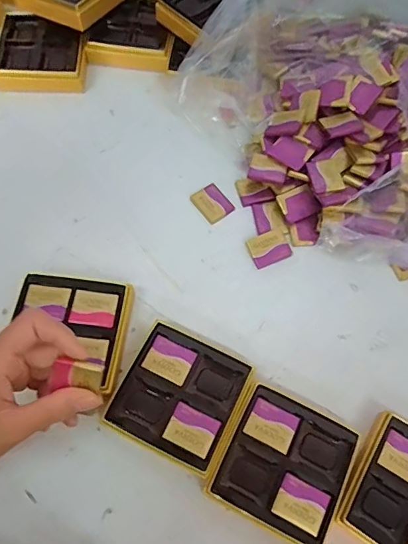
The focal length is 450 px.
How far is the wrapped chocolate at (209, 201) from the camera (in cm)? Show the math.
Edge pixels: (200, 189), (224, 217)
Real size ~ 3.9 cm
Size in the image = sqrt((224 - 200)**2 + (217 - 189)**2) = 37 px
Distance from the camera = focal length * real size / size in the image = 450 * 3.9 / 37 = 47.4 cm
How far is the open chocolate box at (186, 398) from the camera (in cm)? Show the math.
Edge pixels: (211, 345), (155, 451)
Real size ~ 10.3 cm
Size in the image = sqrt((211 - 155)**2 + (451 - 345)**2) = 120 px
Distance from the camera = focal length * real size / size in the image = 450 * 10.3 / 120 = 38.6 cm
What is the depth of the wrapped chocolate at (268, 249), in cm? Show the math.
Edge pixels: (250, 256), (288, 240)
Real size ~ 4.2 cm
Size in the image = sqrt((288 - 250)**2 + (256 - 240)**2) = 41 px
Distance from the camera = focal length * real size / size in the image = 450 * 4.2 / 41 = 46.1 cm
